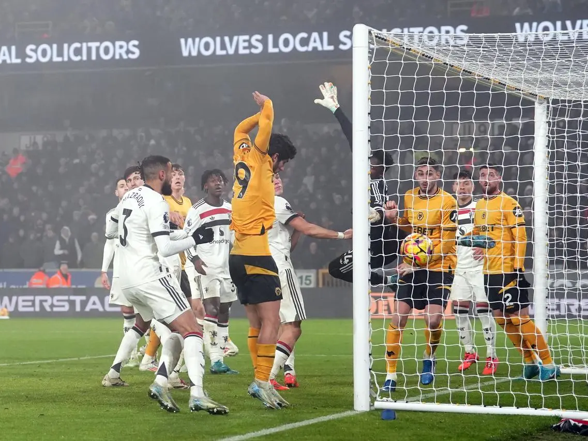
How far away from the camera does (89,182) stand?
154 feet

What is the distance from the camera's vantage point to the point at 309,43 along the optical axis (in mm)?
43373

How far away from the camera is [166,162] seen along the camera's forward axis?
1269 centimetres

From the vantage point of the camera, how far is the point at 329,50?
43120 millimetres

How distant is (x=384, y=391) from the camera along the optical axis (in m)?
14.1

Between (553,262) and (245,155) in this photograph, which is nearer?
(245,155)

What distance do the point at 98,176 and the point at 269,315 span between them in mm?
34844

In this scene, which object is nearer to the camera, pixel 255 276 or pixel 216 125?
pixel 255 276

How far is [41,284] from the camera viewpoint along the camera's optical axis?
40.1 metres

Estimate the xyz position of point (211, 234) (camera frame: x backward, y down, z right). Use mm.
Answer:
(-12106, 98, -563)

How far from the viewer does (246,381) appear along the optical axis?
53.2ft

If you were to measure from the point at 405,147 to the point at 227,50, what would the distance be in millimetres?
6123

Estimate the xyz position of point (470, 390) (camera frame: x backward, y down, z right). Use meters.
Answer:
(-14.61, 1.40, 1.45)

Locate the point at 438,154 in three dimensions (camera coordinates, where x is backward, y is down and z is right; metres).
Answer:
(-42.26, -1.57, 3.44)

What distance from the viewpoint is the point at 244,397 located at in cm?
1390

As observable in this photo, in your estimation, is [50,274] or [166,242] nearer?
[166,242]

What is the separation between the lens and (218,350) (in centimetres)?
1799

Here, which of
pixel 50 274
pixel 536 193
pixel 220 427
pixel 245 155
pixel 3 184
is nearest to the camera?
pixel 220 427

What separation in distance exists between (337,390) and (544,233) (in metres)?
3.48

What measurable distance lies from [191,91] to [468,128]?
858cm

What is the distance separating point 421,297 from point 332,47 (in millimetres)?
28394

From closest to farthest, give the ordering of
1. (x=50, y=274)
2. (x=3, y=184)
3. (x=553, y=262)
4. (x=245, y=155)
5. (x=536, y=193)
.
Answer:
(x=245, y=155) < (x=536, y=193) < (x=553, y=262) < (x=50, y=274) < (x=3, y=184)

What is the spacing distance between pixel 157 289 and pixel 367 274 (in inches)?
57.3
